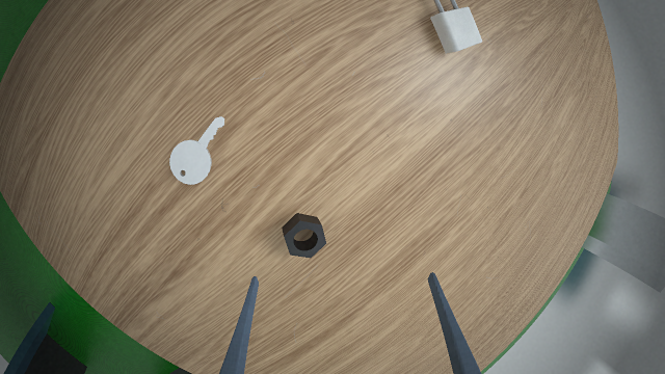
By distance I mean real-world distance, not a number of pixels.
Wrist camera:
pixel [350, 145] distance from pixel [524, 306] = 21.3 inches
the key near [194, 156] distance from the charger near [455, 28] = 8.0 inches
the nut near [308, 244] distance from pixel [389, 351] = 8.0 inches
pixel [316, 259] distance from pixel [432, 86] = 6.3 inches
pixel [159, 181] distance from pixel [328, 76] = 5.0 inches
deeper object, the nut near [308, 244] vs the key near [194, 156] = the nut
